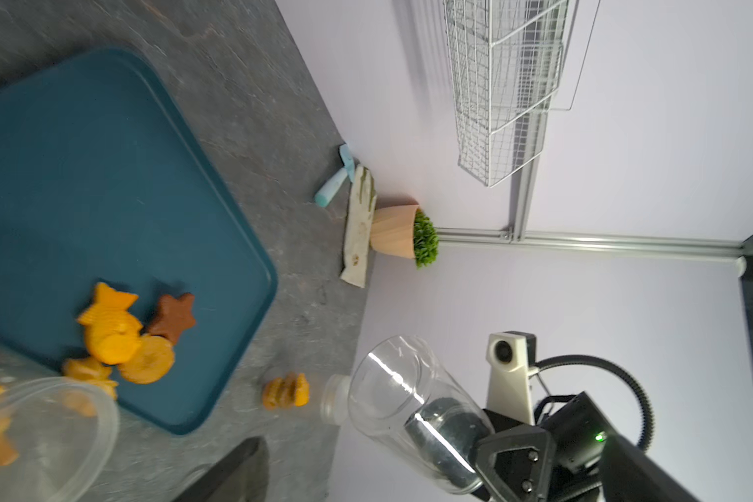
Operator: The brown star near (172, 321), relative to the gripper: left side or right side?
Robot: left
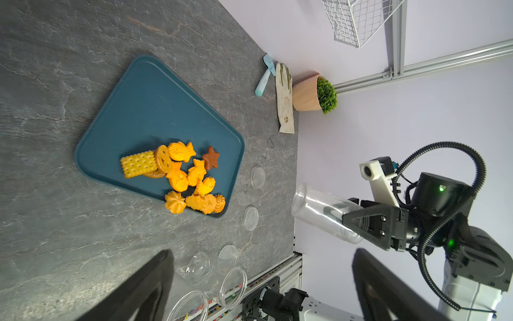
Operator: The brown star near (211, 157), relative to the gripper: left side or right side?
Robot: left
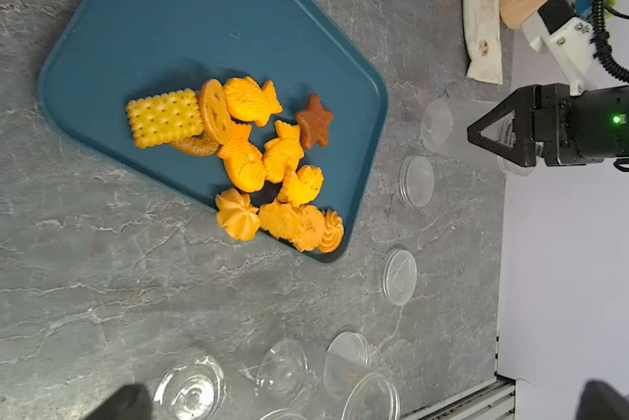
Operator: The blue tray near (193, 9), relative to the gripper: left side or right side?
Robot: left
